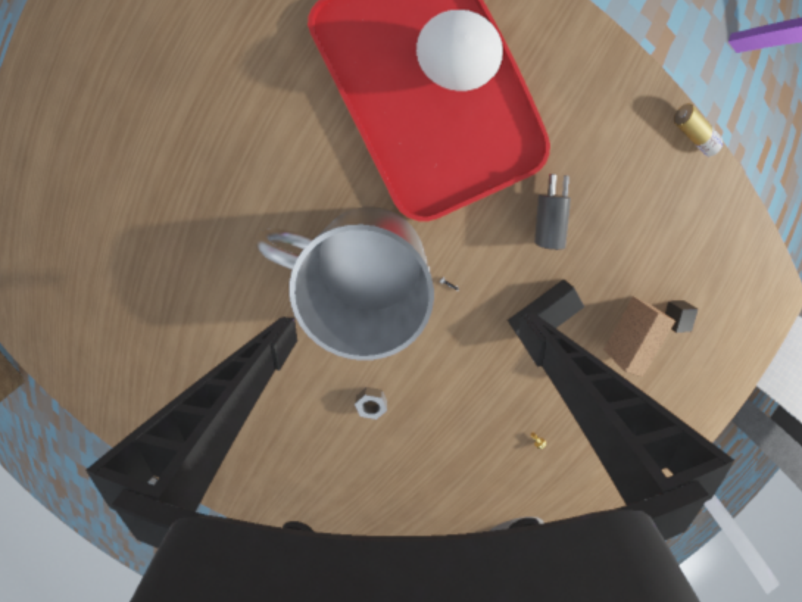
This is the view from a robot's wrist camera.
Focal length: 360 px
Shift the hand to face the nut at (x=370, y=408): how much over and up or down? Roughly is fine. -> left by 3 cm and down by 15 cm
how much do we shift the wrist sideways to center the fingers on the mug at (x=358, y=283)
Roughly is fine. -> left by 4 cm
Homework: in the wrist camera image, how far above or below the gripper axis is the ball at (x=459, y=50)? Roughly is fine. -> up by 14 cm
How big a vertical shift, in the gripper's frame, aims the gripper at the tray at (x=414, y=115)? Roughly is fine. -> up by 11 cm
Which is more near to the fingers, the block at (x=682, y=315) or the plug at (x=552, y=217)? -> the plug
